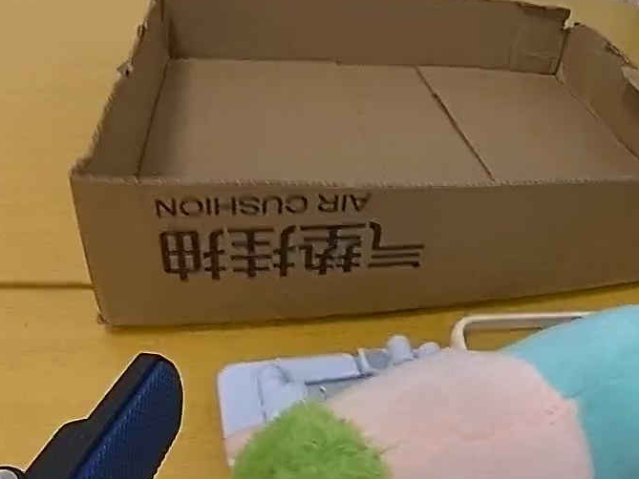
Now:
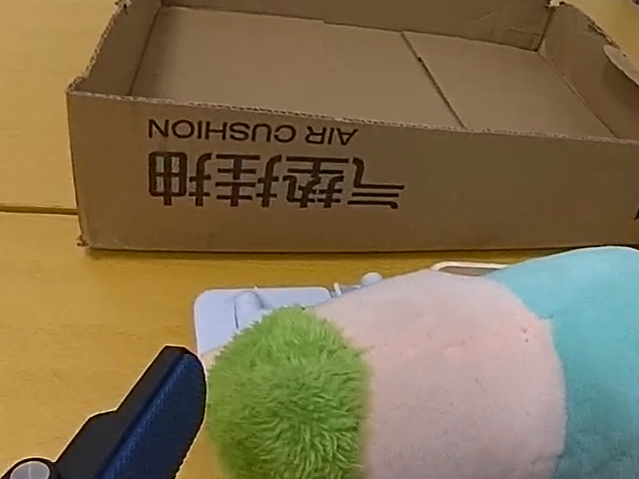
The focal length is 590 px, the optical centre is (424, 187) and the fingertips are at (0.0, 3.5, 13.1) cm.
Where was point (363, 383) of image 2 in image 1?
out of view
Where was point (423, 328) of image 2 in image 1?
[446, 420]
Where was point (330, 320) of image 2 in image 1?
[348, 418]
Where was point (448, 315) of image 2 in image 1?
[471, 402]
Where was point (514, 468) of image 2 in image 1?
out of view
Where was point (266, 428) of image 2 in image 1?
out of view
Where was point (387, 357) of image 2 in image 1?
[409, 455]
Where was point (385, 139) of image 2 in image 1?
[401, 201]
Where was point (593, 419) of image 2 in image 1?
out of view
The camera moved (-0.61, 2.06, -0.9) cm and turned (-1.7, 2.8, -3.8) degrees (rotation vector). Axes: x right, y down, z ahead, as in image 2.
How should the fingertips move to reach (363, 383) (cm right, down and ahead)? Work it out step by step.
In image 1: out of view, so can't triangulate
Depth ≈ 14.9 cm
Right of the camera ≈ -1.6 cm
Down from the camera ≈ 5.2 cm
Offset = (right, down, depth) − fingertips = (-1.6, 5.2, 14.9) − (0.0, 3.5, 13.1) = (-1.6, 1.7, 1.8) cm
Between the fingers? no
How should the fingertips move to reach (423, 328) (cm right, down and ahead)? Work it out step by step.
In image 1: (446, 420)
Lens distortion: too large to triangulate
Depth ≈ 16.7 cm
Right of the camera = (x − centre x) × depth ÷ focal length = (423 − 424) × 16.7 ÷ 590 = 0.0 cm
Down from the camera = (y − centre y) × depth ÷ focal length = (328 − 187) × 16.7 ÷ 590 = 4.0 cm
Offset = (right, down, depth) − fingertips = (0.0, 4.0, 16.7) − (0.0, 3.5, 13.1) = (0.0, 0.5, 3.6) cm
Between the fingers? no
